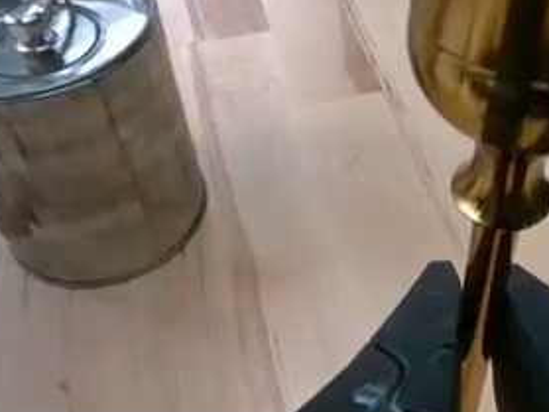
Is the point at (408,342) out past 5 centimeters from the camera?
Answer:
Yes.
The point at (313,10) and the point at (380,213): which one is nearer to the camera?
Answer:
The point at (380,213).
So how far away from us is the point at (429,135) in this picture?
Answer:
29.9 centimeters.
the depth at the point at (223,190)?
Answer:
28.7 centimeters.
